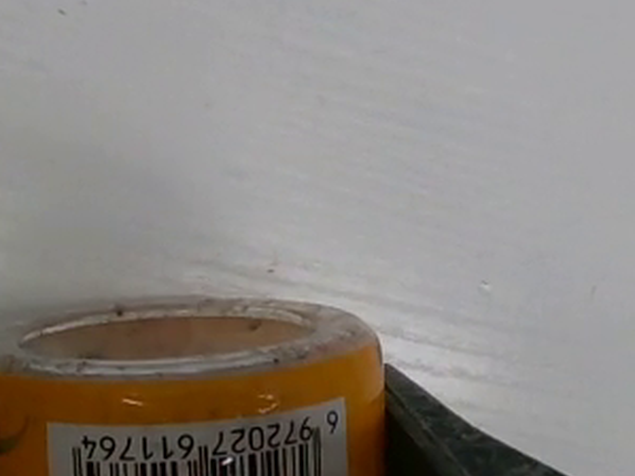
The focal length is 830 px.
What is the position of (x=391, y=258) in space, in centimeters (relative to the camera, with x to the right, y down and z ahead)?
(1.5, 0.4, 17.4)

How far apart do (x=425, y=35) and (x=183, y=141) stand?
0.058m

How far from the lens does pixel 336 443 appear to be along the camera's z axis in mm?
101

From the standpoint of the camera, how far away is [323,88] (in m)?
0.172

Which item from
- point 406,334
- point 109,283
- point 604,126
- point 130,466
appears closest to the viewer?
point 130,466

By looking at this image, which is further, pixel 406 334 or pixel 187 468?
pixel 406 334

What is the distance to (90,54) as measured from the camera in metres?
0.155

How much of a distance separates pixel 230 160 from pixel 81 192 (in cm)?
3.0

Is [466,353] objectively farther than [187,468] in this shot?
Yes

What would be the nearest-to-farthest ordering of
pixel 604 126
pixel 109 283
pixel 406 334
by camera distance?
pixel 109 283 → pixel 406 334 → pixel 604 126

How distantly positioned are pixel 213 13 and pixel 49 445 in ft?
0.331

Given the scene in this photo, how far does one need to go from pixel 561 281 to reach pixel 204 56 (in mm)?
91

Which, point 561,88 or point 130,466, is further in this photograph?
point 561,88

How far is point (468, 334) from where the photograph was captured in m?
0.179

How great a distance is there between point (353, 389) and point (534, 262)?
0.303ft

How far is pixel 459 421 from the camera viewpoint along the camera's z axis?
11.5cm

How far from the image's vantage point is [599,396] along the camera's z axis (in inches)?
7.49

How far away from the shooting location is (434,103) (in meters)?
0.181

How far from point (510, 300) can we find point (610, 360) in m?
0.029

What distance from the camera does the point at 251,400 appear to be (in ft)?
0.308

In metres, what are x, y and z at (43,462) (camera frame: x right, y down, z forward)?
(-0.031, 0.026, 0.091)

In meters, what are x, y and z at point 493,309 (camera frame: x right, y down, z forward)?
(0.037, 0.015, 0.182)

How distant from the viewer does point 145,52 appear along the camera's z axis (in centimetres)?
15.9
